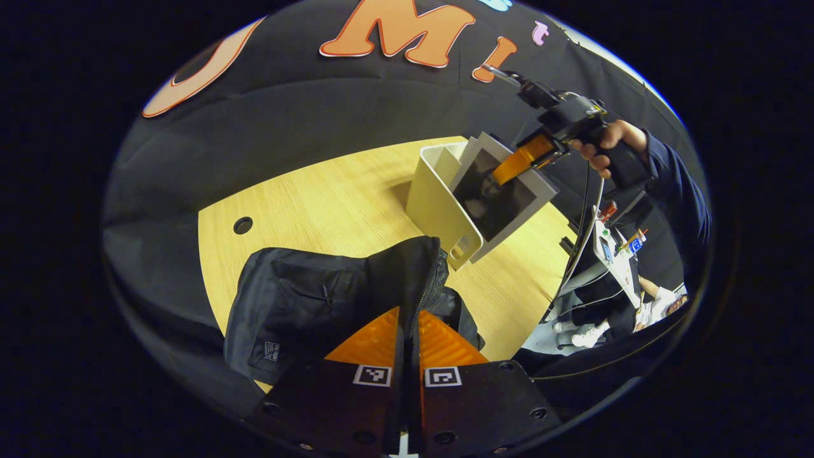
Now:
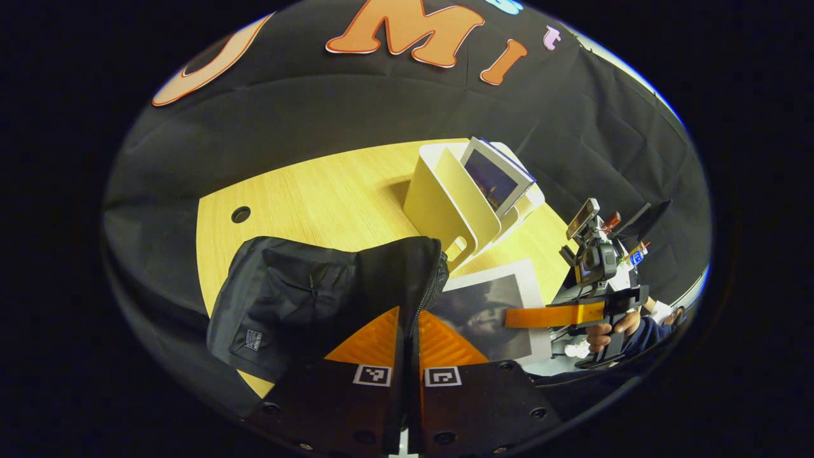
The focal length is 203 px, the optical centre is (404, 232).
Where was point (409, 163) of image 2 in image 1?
[407, 165]
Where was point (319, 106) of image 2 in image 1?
[315, 111]
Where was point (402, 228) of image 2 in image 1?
[406, 229]
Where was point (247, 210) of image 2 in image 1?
[248, 220]
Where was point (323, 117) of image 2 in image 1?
[319, 122]
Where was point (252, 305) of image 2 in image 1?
[267, 317]
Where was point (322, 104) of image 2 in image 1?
[318, 109]
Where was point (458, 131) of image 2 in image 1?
[451, 130]
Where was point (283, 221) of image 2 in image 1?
[287, 229]
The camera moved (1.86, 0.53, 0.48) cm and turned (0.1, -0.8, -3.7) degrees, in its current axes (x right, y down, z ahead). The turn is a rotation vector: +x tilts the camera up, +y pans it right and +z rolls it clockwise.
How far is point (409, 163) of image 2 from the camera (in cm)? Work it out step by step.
Match in image 1: (407, 165)
Lens distortion: too large to triangulate
Estimated depth ≈ 64.4 cm
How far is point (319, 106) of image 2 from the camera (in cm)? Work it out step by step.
Match in image 1: (315, 111)
Lens distortion: too large to triangulate
Estimated depth ≈ 38.3 cm
